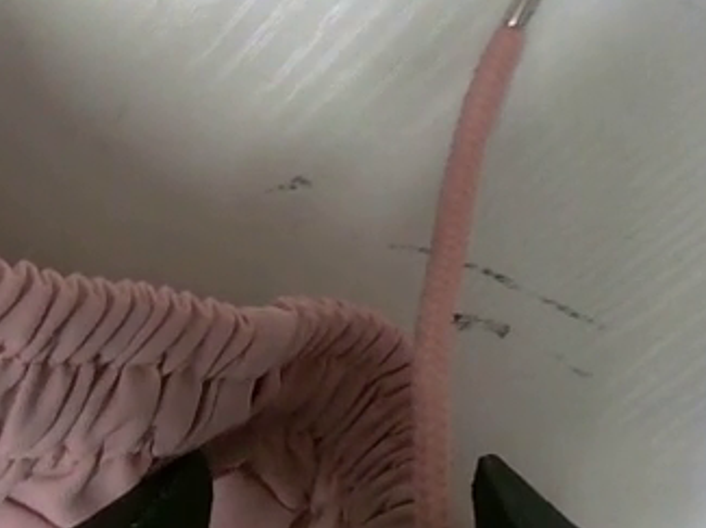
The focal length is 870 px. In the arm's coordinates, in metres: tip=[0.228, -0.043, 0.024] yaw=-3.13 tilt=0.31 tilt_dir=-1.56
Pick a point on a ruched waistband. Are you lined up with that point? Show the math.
Ruched waistband: pixel (5, 385)
Going straight down, the gripper lands at: (334, 474)
Error right in the picture ≈ -0.045 m
Error up in the picture ≈ 0.029 m
Picture right, in the arm's axes = (cos(yaw), sin(yaw)) = (cos(-3.13), sin(-3.13)) = (-1.000, -0.012)
Picture up, in the arm's axes = (-sin(yaw), cos(yaw)) = (0.012, -1.000)
Move = error right × picture right + error up × picture up = -0.045 × (-1.000, -0.012) + 0.029 × (0.012, -1.000) = (0.045, -0.028) m
Goal = tip + move = (0.228, -0.043) + (0.045, -0.028) = (0.273, -0.071) m
Distance to move = √(0.045² + (-0.028)²) = 0.053 m
Lined up (within 0.02 m)? 0.053 ≥ 0.02, so no
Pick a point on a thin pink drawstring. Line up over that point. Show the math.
Thin pink drawstring: pixel (444, 255)
Going straight down, the gripper lands at: (334, 474)
Error right in the picture ≈ 0.018 m
Error up in the picture ≈ 0.033 m
Picture right, in the arm's axes = (cos(yaw), sin(yaw)) = (cos(-3.13), sin(-3.13)) = (-1.000, -0.012)
Picture up, in the arm's axes = (-sin(yaw), cos(yaw)) = (0.012, -1.000)
Move = error right × picture right + error up × picture up = 0.018 × (-1.000, -0.012) + 0.033 × (0.012, -1.000) = (-0.018, -0.033) m
Goal = tip + move = (0.228, -0.043) + (-0.018, -0.033) = (0.210, -0.076) m
Distance to move = √((-0.018)² + (-0.033)²) = 0.038 m
Already lined up (within 0.02 m)? 0.038 ≥ 0.02, so no
